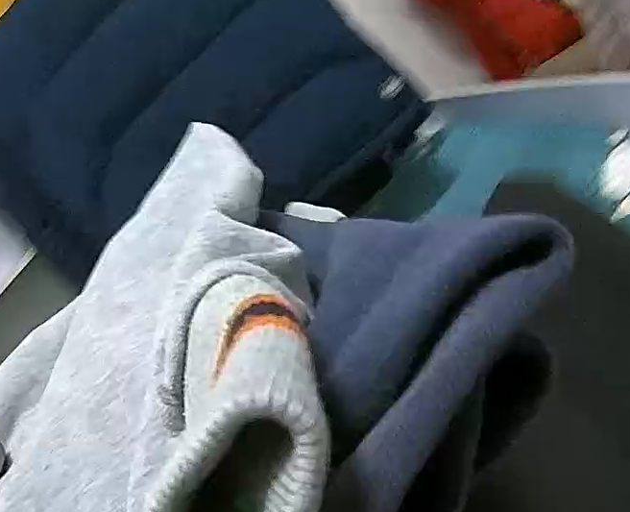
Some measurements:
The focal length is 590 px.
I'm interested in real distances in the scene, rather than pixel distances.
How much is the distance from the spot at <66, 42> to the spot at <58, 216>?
~25.2 centimeters
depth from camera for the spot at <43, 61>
~74.0 centimeters
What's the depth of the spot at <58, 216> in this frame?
~76.2 centimeters
